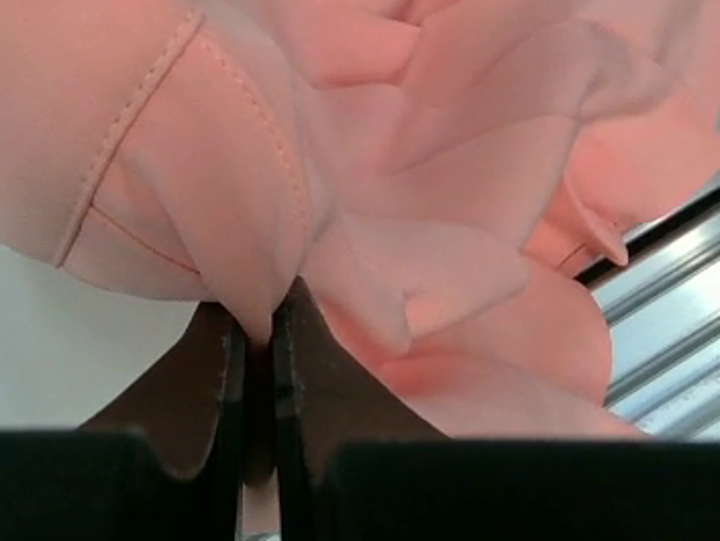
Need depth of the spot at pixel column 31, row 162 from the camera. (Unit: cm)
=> ~10.8 centimeters.
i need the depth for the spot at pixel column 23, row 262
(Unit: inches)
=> ~14.7 inches.
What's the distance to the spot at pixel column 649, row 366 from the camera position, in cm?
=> ~38.8 centimeters.
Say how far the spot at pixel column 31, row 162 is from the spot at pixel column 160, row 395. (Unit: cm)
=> ~4.1 centimeters.
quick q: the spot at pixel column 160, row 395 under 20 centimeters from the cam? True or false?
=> True.
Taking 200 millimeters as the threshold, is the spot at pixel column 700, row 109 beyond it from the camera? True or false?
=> True.
